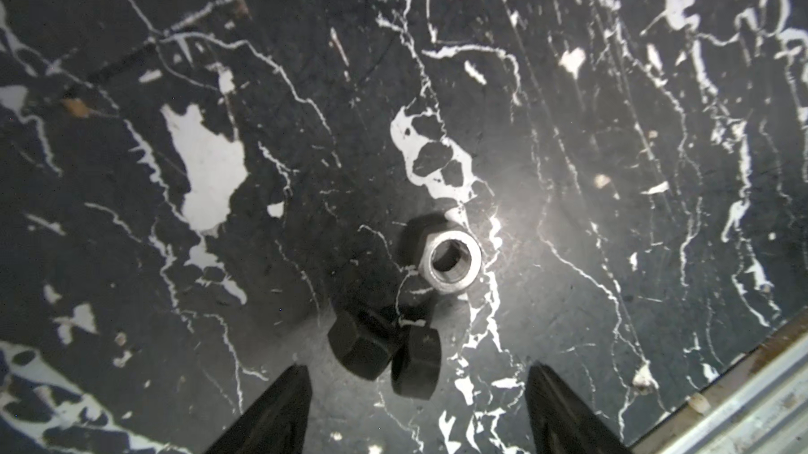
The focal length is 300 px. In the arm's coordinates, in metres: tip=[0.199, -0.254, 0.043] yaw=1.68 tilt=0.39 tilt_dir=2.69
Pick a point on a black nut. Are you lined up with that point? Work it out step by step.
Black nut: at (417, 360)
Spot straight below the gripper: (415, 360)
Offset right in the image ≈ 0.001 m
Offset up in the image ≈ 0.000 m
Image right, in the arm's axes = (cos(yaw), sin(yaw)) = (cos(1.68), sin(1.68)) = (-0.109, 0.994)
Image up, in the arm's axes = (-sin(yaw), cos(yaw)) = (-0.994, -0.109)
Move = offset right × image right + offset up × image up = 0.001 × (-0.109, 0.994) + 0.000 × (-0.994, -0.109) = (0.000, 0.001) m
Target = tip + move = (0.199, -0.254) + (0.000, 0.001) = (0.199, -0.253) m
Distance to move = √(0.000² + 0.001²) = 0.001 m
Lined up (within 0.02 m)? 0.001 < 0.02, so yes
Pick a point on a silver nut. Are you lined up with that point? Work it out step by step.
Silver nut: at (449, 254)
Spot straight below the gripper: (415, 360)
Offset right in the image ≈ 0.019 m
Offset up in the image ≈ 0.029 m
Image right, in the arm's axes = (cos(yaw), sin(yaw)) = (cos(1.68), sin(1.68)) = (-0.109, 0.994)
Image up, in the arm's axes = (-sin(yaw), cos(yaw)) = (-0.994, -0.109)
Move = offset right × image right + offset up × image up = 0.019 × (-0.109, 0.994) + 0.029 × (-0.994, -0.109) = (-0.031, 0.016) m
Target = tip + move = (0.199, -0.254) + (-0.031, 0.016) = (0.168, -0.238) m
Distance to move = √((-0.031)² + 0.016²) = 0.035 m
Lined up (within 0.02 m)? 0.035 ≥ 0.02, so no
